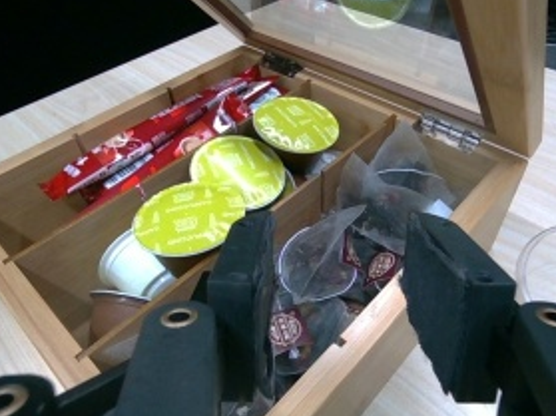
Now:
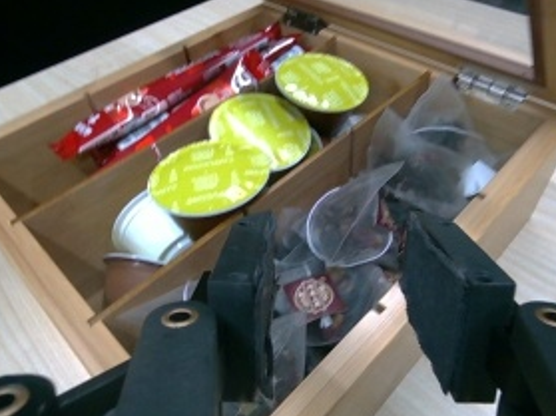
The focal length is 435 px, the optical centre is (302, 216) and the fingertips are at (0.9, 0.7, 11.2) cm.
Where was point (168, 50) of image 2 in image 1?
[153, 92]
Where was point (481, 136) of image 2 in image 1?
[441, 176]
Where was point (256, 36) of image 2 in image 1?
[235, 80]
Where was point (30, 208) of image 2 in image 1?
[21, 247]
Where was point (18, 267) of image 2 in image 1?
[9, 304]
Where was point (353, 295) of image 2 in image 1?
[320, 328]
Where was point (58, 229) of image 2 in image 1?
[48, 267]
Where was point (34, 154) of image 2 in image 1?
[25, 192]
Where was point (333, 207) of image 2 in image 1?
[303, 245]
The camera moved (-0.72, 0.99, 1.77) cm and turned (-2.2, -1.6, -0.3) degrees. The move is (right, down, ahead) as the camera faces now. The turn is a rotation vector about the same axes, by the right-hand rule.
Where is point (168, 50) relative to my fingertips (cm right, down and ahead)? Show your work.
Match in image 1: (153, 92)
Lens distortion: small
Corrected for the turn = (153, 92) rotated by (2.2, 1.6, 0.3) degrees = (165, 74)
Shift in y = 74 - 50 = 24 px
Pixels from centre = 74 - 216 = -142 px
Depth = (focal length · move down - pixels from centre · move ahead) / shift = (435 · 0.99 - (-142) · 1.77) / 24 = (430.65 - (-251.34)) / 24 = 681.99 / 24 = 28.4 cm
Right of the camera = (x - centre x) · depth / focal length = (168 - 302) · 28.4 / 435 = -8.7 cm
Down from the camera = (y - centre y) · depth / focal length = (50 - 216) · 28.4 / 435 = -10.8 cm
From the fingertips = (right, down, depth) - fingertips = (-8.7, -10.8, 28.4) - (0.9, 0.7, 11.2) = (-9.6, -11.5, 17.2) cm
Is that point where the fingertips would close? no
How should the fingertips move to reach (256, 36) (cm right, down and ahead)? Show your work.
Match in image 1: (235, 80)
Lens distortion: small
Corrected for the turn = (235, 80) rotated by (2.2, 1.6, 0.3) degrees = (247, 62)
Shift in y = 62 - 36 = 26 px
Pixels from centre = 62 - 216 = -154 px
Depth = (focal length · move down - pixels from centre · move ahead) / shift = (435 · 0.99 - (-154) · 1.77) / 26 = (430.65 - (-272.58)) / 26 = 703.23 / 26 = 27.0 cm
Right of the camera = (x - centre x) · depth / focal length = (256 - 302) · 27.0 / 435 = -2.9 cm
Down from the camera = (y - centre y) · depth / focal length = (36 - 216) · 27.0 / 435 = -11.2 cm
From the fingertips = (right, down, depth) - fingertips = (-2.9, -11.2, 27.0) - (0.9, 0.7, 11.2) = (-3.8, -11.9, 15.8) cm
Is that point where the fingertips would close? no
